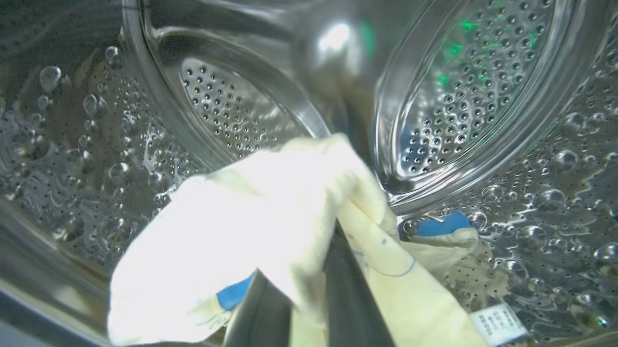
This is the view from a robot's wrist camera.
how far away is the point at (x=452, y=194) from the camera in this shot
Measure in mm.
Looks like 321 millimeters.

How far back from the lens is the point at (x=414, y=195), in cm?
35.7 centimeters, roughly.

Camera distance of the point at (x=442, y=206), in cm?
32.6 centimeters, roughly.

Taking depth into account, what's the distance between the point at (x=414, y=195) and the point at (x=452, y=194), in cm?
About 5.2 centimeters.

